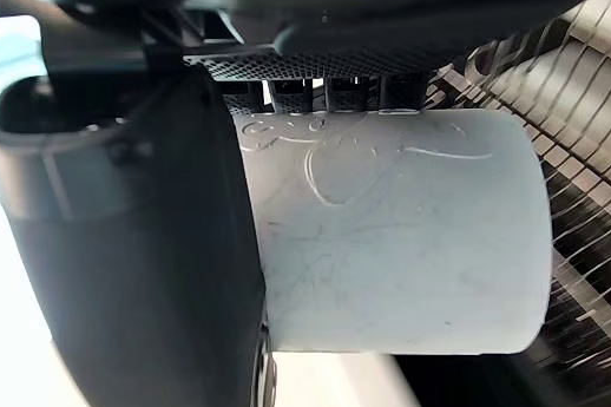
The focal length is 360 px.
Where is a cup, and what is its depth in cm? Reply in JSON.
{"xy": [395, 237], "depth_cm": 7.6}
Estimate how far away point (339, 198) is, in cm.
7.9
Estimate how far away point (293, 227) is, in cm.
7.6
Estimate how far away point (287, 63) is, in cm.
7.6
